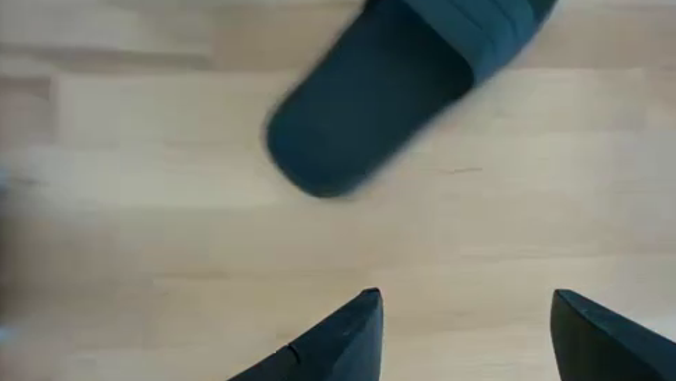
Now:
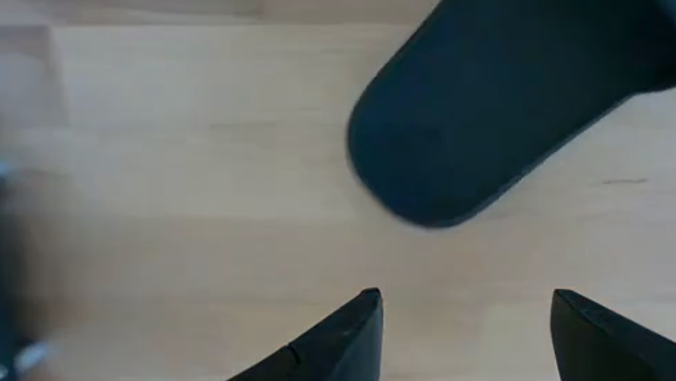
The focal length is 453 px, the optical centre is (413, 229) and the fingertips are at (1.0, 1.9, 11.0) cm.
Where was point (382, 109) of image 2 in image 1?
[289, 115]
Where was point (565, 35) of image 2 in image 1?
[400, 67]
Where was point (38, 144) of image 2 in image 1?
[36, 158]
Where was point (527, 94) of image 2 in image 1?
[382, 103]
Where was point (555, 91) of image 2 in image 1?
[399, 101]
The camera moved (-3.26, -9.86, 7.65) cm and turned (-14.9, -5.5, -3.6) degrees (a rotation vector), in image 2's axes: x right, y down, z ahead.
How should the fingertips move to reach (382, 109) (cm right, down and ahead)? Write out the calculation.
Same point in image 1: (289, 115)
Lens distortion: small
With the camera's turn undone = (289, 115) rotated by (14.9, 5.5, 3.6) degrees = (336, -25)
Parallax in y = -25 - 109 = -134 px
Pixels from centre = -25 - 229 = -254 px
Depth = (focal length · move down - pixels from centre · move ahead) / parallax = (453 · (-9.86) - (-254) · 7.65) / (-134) = (-4466.58 - (-1943.1)) / (-134) = -2523.48 / (-134) = 18.8 cm
Right of the camera = (x - centre x) · depth / focal length = (382 - 413) · 18.8 / 453 = -1.3 cm
Down from the camera = (y - centre y) · depth / focal length = (109 - 229) · 18.8 / 453 = -5.0 cm
Offset = (right, down, depth) - fingertips = (-1.3, -5.0, 18.8) - (1.0, 1.9, 11.0) = (-2.3, -6.9, 7.8) cm
If I closed now, would that point be between the fingertips? no
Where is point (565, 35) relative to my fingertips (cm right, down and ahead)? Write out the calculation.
Same point in image 1: (400, 67)
Lens distortion: small
With the camera's turn undone = (400, 67) rotated by (14.9, 5.5, 3.6) degrees = (461, -83)
Parallax in y = -83 - 35 = -118 px
Pixels from centre = -83 - 229 = -312 px
Depth = (focal length · move down - pixels from centre · move ahead) / parallax = (453 · (-9.86) - (-312) · 7.65) / (-118) = (-4466.58 - (-2386.8)) / (-118) = -2079.78 / (-118) = 17.6 cm
Right of the camera = (x - centre x) · depth / focal length = (565 - 413) · 17.6 / 453 = 5.9 cm
Down from the camera = (y - centre y) · depth / focal length = (35 - 229) · 17.6 / 453 = -7.5 cm
Offset = (right, down, depth) - fingertips = (5.9, -7.5, 17.6) - (1.0, 1.9, 11.0) = (4.9, -9.4, 6.6) cm
If I closed now, would that point be between the fingertips? no
